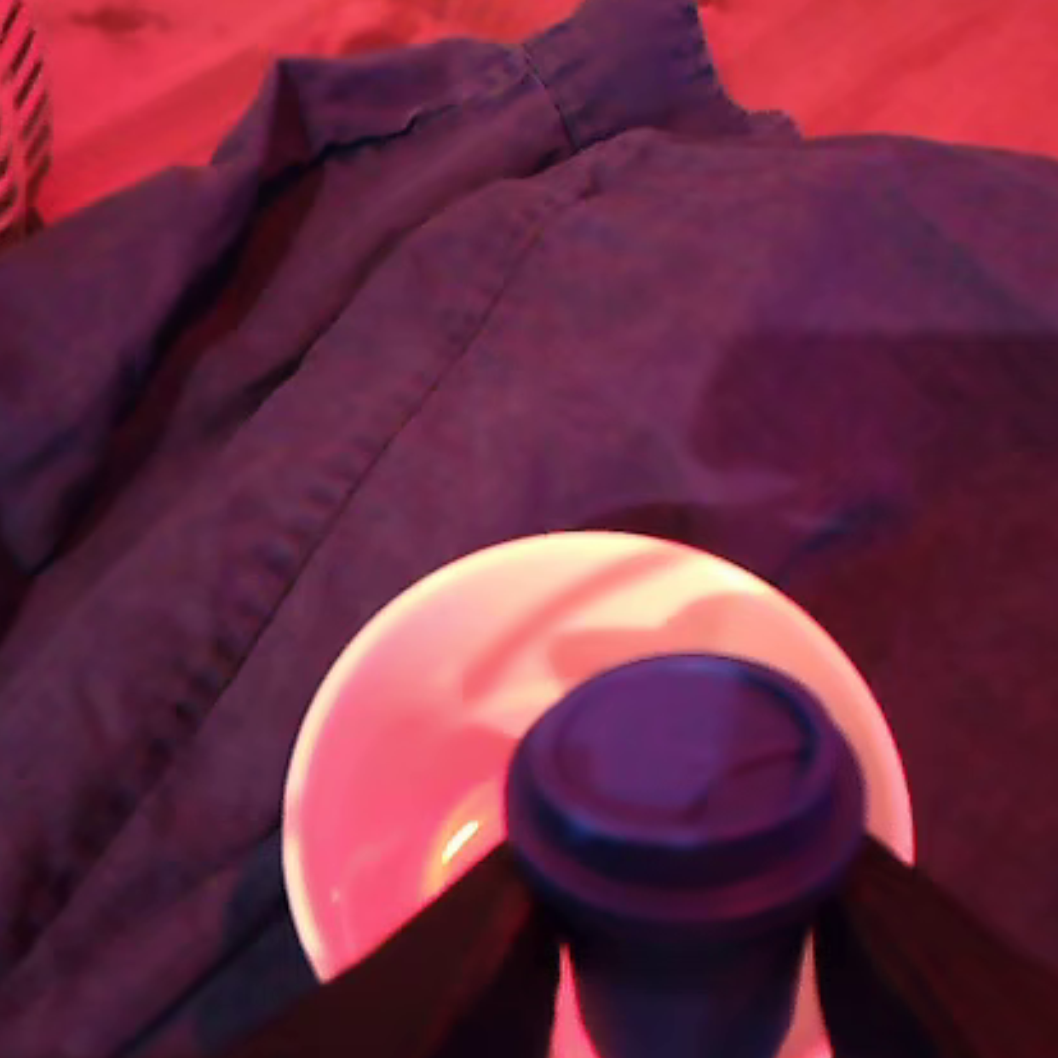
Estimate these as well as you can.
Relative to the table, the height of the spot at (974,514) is 0 centimeters.
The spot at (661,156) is 4 centimeters above the table.
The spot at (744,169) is 4 centimeters above the table.
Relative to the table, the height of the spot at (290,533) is 3 centimeters.
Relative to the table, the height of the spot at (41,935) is 2 centimeters.
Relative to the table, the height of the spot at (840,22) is 0 centimeters.
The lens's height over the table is 22 centimeters.
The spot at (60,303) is 4 centimeters above the table.
